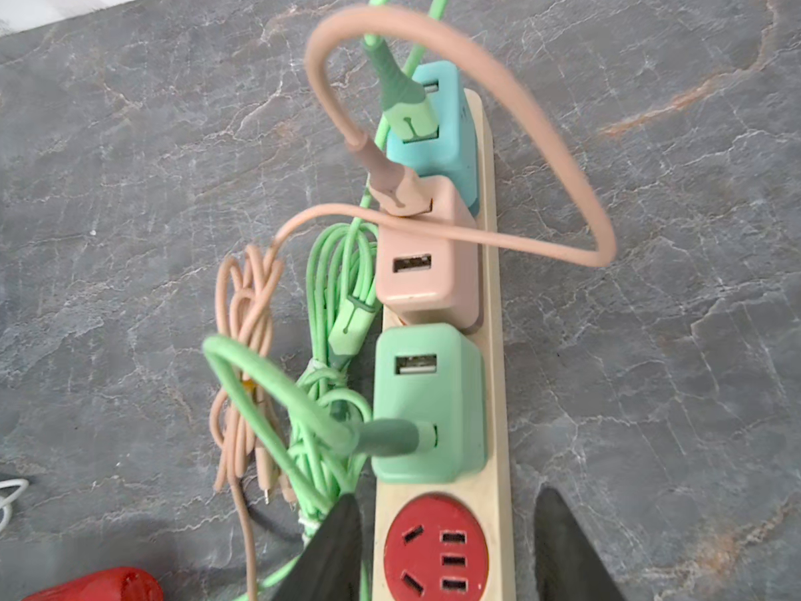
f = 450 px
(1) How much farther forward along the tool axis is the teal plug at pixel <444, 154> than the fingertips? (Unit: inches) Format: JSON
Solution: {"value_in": 3.4}
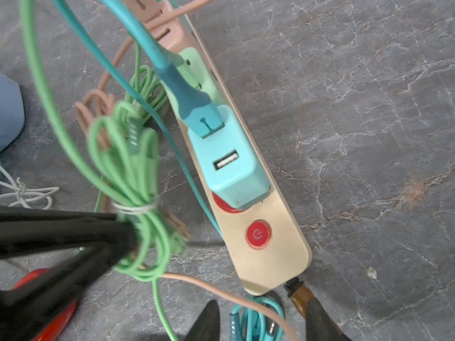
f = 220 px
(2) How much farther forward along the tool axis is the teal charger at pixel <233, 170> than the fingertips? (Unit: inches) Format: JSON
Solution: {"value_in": 0.9}
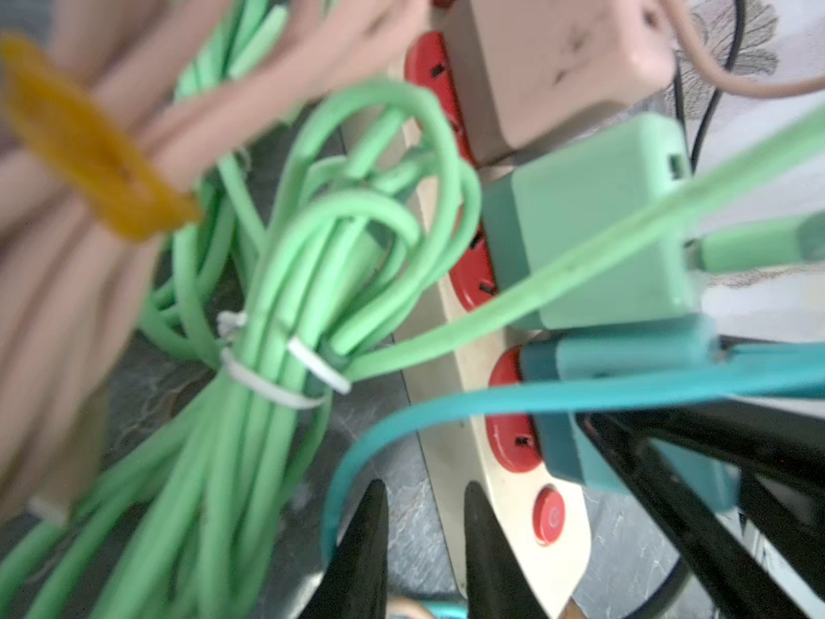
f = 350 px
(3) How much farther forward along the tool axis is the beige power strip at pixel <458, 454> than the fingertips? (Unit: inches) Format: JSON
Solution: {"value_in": 0.5}
